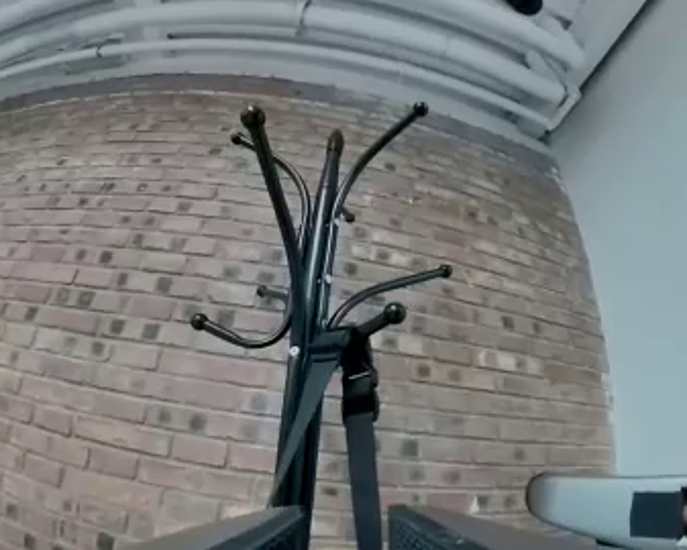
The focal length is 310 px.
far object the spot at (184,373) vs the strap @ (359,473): spot at (184,373)
